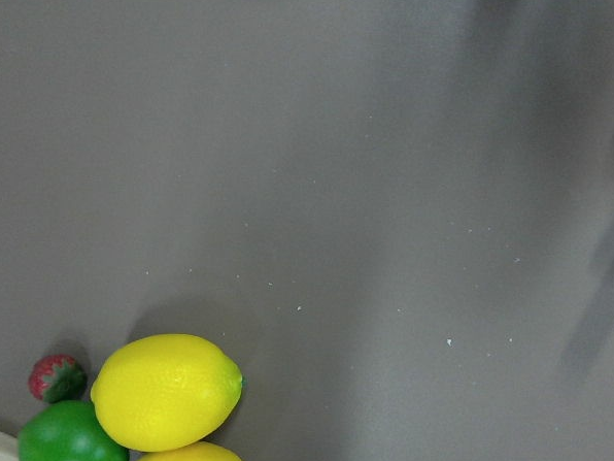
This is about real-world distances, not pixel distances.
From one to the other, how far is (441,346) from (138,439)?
188 mm

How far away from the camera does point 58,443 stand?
28.8 centimetres

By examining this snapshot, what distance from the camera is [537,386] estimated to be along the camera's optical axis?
0.963 ft

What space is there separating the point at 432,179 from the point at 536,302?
0.324 feet

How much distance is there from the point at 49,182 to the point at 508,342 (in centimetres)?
32.5

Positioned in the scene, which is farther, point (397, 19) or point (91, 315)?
point (91, 315)

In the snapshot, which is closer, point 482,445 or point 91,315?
point 482,445

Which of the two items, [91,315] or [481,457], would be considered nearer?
[481,457]

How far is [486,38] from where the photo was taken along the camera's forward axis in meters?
0.294

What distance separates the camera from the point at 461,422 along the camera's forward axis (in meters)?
0.300

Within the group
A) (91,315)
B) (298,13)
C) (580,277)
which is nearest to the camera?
(580,277)

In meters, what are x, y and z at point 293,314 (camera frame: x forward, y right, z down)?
(0.313, -0.009, 0.055)

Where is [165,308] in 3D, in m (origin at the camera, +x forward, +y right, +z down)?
(0.325, -0.097, 0.053)

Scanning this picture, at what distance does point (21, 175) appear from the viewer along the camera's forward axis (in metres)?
0.338

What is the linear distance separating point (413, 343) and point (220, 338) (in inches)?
5.00

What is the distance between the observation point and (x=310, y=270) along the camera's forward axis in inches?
12.26

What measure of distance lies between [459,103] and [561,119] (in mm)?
61

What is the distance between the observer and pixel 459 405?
0.300 m

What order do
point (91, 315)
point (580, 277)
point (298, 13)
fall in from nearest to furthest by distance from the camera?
1. point (580, 277)
2. point (298, 13)
3. point (91, 315)

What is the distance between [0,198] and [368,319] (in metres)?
0.273

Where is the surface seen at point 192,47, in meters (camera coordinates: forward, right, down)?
(0.319, -0.077, -0.122)

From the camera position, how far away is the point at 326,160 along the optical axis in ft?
1.012

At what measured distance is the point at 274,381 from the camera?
316 mm
